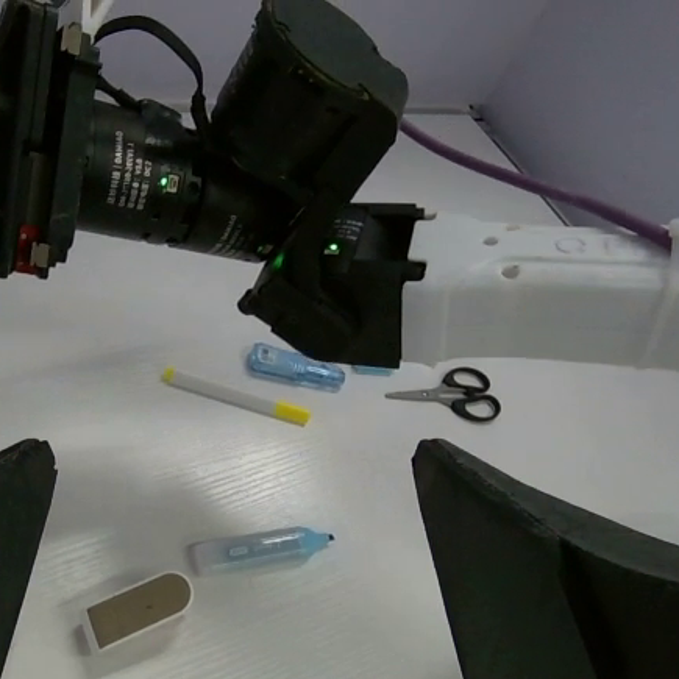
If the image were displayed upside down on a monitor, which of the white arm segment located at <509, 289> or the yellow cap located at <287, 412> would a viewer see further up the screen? The yellow cap
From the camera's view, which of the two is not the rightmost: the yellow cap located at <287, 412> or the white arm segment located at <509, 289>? The yellow cap
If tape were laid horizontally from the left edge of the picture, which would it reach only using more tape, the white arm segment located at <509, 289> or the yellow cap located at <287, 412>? The white arm segment
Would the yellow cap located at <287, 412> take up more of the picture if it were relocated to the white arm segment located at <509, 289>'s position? Yes
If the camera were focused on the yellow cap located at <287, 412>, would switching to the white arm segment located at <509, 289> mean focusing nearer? Yes
